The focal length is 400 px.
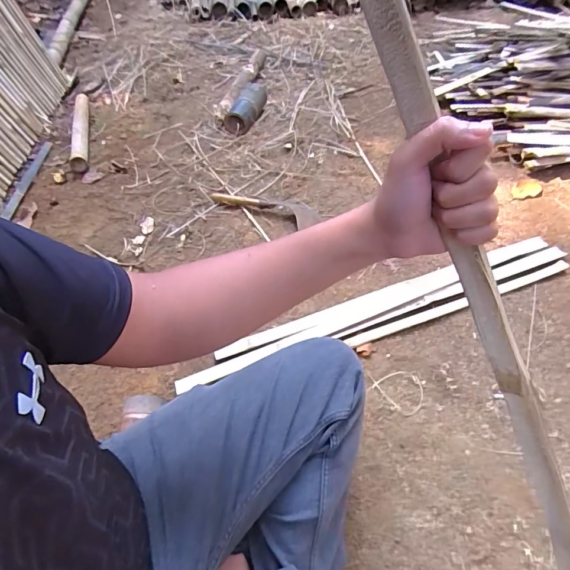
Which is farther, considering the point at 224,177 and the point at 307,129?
the point at 307,129

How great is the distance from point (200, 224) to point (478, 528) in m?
0.990

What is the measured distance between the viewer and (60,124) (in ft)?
5.873

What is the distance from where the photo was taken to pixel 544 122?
1343 millimetres

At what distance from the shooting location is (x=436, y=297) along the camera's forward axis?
95.5 cm

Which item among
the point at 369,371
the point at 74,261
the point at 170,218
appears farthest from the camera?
the point at 170,218

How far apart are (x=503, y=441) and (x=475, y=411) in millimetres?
70

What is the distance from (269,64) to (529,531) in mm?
1998

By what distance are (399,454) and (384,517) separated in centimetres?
11.2

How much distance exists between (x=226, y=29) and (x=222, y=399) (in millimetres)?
2482

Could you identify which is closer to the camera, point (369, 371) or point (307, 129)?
point (369, 371)

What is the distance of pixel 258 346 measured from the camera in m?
0.884

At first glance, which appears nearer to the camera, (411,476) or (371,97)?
(411,476)

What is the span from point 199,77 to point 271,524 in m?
2.049

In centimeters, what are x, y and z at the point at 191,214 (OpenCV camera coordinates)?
(-29.3, -22.1, 124.6)

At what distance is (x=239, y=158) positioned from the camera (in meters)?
1.437

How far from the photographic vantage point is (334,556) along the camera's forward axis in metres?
0.570

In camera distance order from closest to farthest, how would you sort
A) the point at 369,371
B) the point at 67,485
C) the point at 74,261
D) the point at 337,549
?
the point at 67,485, the point at 74,261, the point at 337,549, the point at 369,371

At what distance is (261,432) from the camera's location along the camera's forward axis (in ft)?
1.743

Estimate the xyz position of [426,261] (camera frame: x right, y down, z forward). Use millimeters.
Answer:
(382, -65, 1080)

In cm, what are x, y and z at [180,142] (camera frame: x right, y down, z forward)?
(-40.3, -54.9, 153.8)

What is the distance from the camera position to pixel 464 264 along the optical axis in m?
0.326

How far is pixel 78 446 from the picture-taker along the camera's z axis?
0.990 feet
